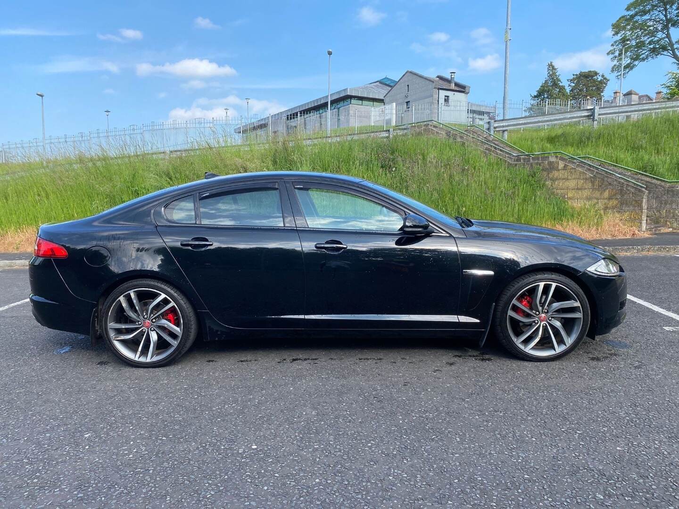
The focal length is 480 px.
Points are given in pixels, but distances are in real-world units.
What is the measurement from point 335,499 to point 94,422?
1.66m

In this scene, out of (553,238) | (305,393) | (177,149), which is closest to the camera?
(305,393)

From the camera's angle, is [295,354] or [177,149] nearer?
[295,354]

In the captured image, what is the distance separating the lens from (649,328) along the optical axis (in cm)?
458

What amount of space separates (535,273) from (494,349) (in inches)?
30.4

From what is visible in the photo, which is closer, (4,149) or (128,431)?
(128,431)

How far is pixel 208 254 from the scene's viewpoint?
3756 millimetres

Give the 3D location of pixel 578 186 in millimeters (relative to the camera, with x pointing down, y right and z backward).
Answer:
(-1580, 5549, -11242)

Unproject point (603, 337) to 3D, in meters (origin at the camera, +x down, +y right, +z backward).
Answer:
(0.75, 2.39, -4.38)

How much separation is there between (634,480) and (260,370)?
8.10ft

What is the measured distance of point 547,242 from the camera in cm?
378

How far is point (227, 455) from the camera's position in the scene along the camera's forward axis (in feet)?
8.38

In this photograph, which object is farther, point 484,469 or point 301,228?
point 301,228

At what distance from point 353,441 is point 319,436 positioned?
201mm

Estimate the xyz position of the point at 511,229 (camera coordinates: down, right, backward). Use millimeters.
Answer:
(-211, 1462, -4125)

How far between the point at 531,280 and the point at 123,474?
2989mm

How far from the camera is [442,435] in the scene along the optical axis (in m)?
2.71

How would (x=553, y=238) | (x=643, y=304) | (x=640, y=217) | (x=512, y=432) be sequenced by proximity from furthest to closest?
1. (x=640, y=217)
2. (x=643, y=304)
3. (x=553, y=238)
4. (x=512, y=432)

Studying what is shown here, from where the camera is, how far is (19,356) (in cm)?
416

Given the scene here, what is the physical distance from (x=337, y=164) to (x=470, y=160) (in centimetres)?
339

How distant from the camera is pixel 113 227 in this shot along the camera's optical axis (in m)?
3.85

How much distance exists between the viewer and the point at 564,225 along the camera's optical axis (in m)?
10.6

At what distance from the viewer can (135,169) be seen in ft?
41.7
